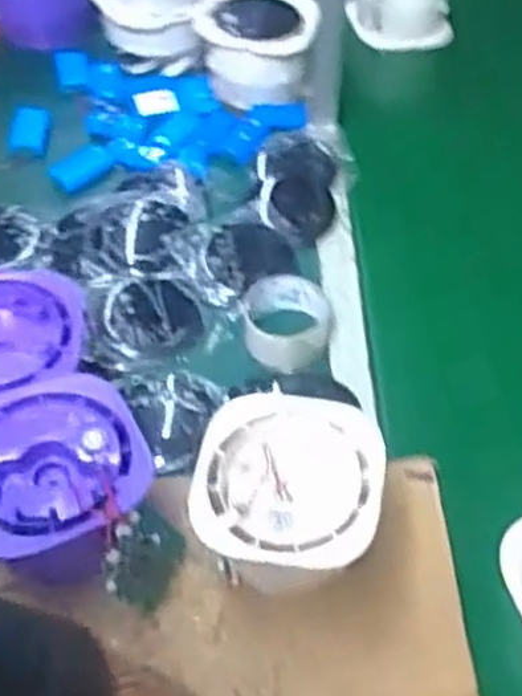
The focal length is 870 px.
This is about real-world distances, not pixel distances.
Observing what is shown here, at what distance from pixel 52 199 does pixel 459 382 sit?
0.550 m

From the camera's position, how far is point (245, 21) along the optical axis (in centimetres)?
112.2

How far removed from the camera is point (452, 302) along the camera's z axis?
120.9 cm

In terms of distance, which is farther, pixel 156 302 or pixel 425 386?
pixel 425 386

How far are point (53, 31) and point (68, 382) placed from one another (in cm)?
65.0

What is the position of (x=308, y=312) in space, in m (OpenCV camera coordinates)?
(0.050, -0.037, 0.906)

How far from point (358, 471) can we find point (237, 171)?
1.625ft

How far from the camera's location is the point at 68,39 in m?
1.189

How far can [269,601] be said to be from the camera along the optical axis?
72.0 cm

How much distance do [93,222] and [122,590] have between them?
1.432 ft

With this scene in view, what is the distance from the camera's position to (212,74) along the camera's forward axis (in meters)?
1.102

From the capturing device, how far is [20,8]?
46.03 inches

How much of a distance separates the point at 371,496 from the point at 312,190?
46.4 centimetres

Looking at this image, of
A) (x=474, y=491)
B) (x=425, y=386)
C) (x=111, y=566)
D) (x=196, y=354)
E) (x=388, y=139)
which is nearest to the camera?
(x=111, y=566)

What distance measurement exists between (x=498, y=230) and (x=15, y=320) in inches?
26.79

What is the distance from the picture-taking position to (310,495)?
669 mm

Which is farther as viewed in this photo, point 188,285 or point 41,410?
point 188,285

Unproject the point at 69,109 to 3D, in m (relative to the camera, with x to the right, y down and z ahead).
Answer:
(-0.222, -0.282, 1.072)

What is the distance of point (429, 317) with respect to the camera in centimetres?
121.6

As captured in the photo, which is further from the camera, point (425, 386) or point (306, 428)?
point (425, 386)

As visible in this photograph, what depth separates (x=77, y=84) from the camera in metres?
1.148

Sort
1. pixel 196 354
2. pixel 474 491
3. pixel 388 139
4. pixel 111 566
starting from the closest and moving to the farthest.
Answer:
pixel 111 566 → pixel 196 354 → pixel 474 491 → pixel 388 139

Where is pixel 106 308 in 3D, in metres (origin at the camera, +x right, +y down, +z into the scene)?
(-0.151, -0.039, 0.897)
